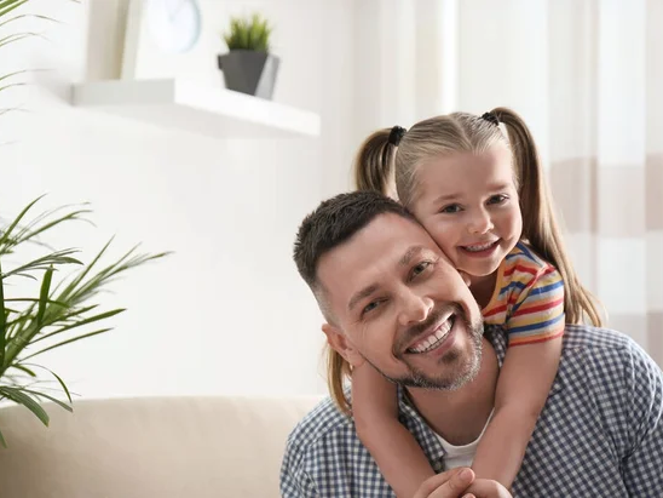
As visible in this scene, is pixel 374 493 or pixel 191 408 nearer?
pixel 374 493

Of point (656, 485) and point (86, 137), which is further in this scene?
point (86, 137)

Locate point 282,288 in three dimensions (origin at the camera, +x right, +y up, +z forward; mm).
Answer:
(-160, -130, 3558)

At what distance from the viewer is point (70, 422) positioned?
6.81ft

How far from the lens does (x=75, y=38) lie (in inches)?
107

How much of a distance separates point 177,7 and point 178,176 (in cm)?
47

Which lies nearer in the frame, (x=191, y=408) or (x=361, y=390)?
(x=361, y=390)

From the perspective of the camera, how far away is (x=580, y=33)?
133 inches

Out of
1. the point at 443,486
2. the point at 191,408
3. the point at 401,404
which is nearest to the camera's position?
the point at 443,486

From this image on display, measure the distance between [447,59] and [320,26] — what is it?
0.46 metres

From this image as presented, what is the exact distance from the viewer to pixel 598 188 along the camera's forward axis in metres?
3.34

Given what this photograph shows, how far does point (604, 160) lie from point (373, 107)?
0.84 metres

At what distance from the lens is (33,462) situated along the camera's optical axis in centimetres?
202

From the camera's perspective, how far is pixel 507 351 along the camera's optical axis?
5.57ft

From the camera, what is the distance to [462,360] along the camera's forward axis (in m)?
1.57

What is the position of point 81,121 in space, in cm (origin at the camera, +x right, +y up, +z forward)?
(-63, 32, 275)

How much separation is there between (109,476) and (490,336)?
0.78m

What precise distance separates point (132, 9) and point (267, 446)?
1255 mm

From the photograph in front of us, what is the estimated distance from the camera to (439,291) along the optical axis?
1.54 metres

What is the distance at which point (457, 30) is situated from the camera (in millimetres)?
3605

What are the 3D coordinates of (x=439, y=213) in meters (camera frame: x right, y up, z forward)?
(0.17, 0.05, 1.68)

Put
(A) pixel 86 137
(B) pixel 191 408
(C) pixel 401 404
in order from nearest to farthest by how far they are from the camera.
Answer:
(C) pixel 401 404, (B) pixel 191 408, (A) pixel 86 137

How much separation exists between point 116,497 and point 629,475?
94 cm
